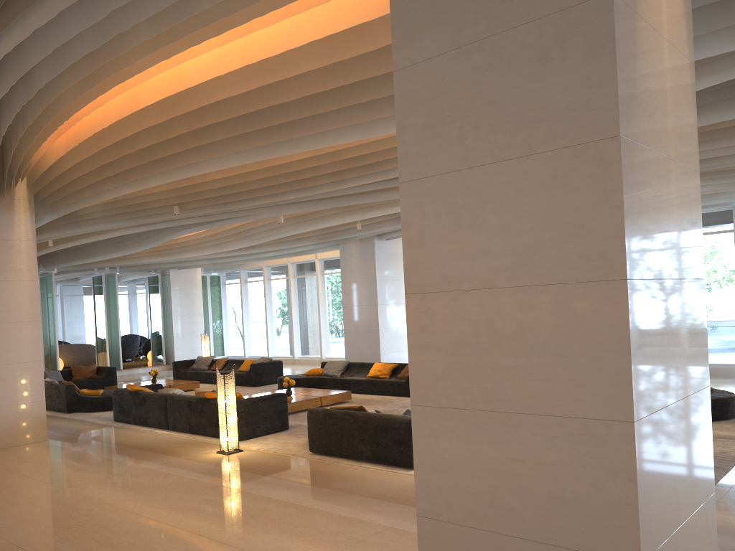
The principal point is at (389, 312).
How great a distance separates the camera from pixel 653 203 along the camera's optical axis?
3.07 meters

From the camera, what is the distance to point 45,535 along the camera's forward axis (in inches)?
216

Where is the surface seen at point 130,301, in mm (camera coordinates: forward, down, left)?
(28949, -480, 11759)

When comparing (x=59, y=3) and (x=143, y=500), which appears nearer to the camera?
(x=59, y=3)

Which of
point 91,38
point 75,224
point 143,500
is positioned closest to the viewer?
point 91,38

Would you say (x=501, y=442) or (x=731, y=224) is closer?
(x=501, y=442)

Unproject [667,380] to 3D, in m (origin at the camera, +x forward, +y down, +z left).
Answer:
(3.13, 0.34, -1.37)

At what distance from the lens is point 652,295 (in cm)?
302

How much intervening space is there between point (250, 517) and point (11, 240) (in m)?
6.69

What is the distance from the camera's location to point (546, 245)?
301cm

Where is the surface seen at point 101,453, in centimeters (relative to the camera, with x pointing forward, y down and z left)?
(879, 195, 398)

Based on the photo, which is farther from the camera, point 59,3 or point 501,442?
point 59,3

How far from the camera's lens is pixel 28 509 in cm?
629

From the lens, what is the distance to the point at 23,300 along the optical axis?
9764 millimetres

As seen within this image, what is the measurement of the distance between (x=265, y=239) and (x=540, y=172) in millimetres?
12653

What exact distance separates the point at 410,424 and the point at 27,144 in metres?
5.40

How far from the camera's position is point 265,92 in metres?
6.00

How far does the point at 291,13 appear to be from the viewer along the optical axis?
15.5ft

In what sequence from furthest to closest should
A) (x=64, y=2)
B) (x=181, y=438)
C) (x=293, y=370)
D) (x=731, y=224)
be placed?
(x=293, y=370) → (x=731, y=224) → (x=181, y=438) → (x=64, y=2)

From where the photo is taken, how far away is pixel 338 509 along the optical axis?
5778 mm

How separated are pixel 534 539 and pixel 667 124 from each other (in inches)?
87.0

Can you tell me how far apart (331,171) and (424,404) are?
18.7 feet

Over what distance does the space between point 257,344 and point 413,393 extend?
67.4ft
